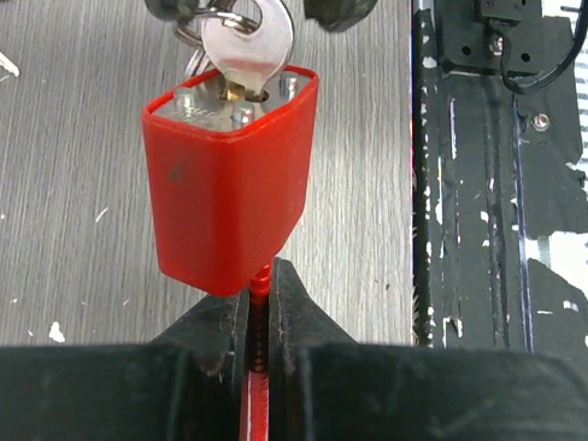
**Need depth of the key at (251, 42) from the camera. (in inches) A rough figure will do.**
~3 in.

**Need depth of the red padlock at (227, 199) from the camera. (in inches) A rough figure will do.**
~3 in.

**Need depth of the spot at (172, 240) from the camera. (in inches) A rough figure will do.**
~3 in.

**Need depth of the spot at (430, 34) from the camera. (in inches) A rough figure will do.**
~12 in.

